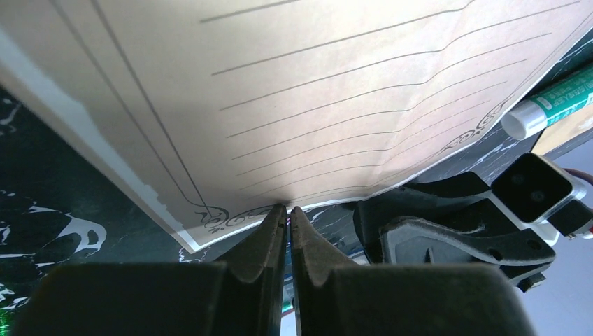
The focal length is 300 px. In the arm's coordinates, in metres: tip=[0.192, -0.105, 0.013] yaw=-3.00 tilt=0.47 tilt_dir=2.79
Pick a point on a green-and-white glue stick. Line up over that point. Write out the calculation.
Green-and-white glue stick: at (552, 104)
Where the gripper would land: (285, 204)
Offset right in the picture ≈ 0.152 m
Offset up in the picture ≈ 0.015 m
Picture right, in the arm's axes = (cos(yaw), sin(yaw)) = (cos(-3.00), sin(-3.00)) = (-0.990, -0.141)
Picture up, in the arm's axes = (-sin(yaw), cos(yaw)) = (0.141, -0.990)
Move = offset right * picture right + offset up * picture up = 0.152 * (-0.990, -0.141) + 0.015 * (0.141, -0.990) = (-0.148, -0.036) m
Goal = tip + move = (0.192, -0.105) + (-0.148, -0.036) = (0.044, -0.141) m
Distance to move = sqrt((-0.148)^2 + (-0.036)^2) = 0.152 m
Lined up already (within 0.02 m)? 0.152 >= 0.02, so no
